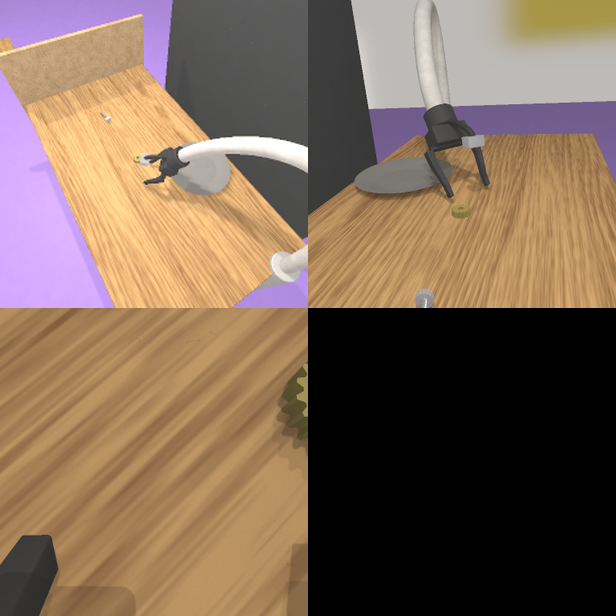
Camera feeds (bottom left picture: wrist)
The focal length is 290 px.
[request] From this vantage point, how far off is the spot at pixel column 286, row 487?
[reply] Roughly 110 mm.
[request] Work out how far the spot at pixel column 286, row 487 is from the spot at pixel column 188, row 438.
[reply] Roughly 43 mm.
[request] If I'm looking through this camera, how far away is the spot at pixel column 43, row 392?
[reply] Roughly 118 mm.
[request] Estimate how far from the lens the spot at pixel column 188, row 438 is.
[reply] Roughly 114 mm.
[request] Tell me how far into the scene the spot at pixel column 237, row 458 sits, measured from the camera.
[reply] Roughly 112 mm.
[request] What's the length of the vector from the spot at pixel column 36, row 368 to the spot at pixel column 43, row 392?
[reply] Roughly 11 mm.
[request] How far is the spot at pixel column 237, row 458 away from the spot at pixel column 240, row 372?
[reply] Roughly 36 mm.
